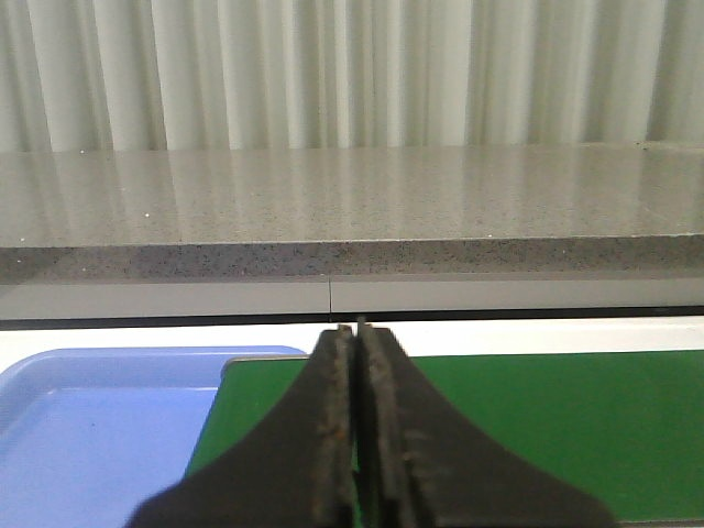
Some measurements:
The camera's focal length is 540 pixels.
Operator: From this vantage point, how far off is the surface at (638,470)? Reply in plain English.
Robot: About 28.3 centimeters.
Operator: Need depth of the surface at (31,86) from the camera. Reply in plain English.
Robot: The surface at (31,86) sits about 102.3 centimeters away.
Operator: I need to know which of the surface at (168,99) and the surface at (429,470) is farther from the camera. Reply in plain English.
Robot: The surface at (168,99) sits farther back.
Operator: How far does the surface at (164,266) lie from the point of view of this shot? Reply in plain English.
Robot: Approximately 57.0 centimeters.
Operator: I want to know how far the surface at (569,62) is from the camera. Reply in plain English.
Robot: I'd say 100.4 centimeters.
Operator: Checking: how far is the surface at (31,86) from the surface at (569,62)? Reply in plain English.
Robot: Roughly 100.5 centimeters in a straight line.
Operator: distance from camera to the surface at (656,403)? Reply in plain English.
Robot: 33.6 centimeters from the camera.
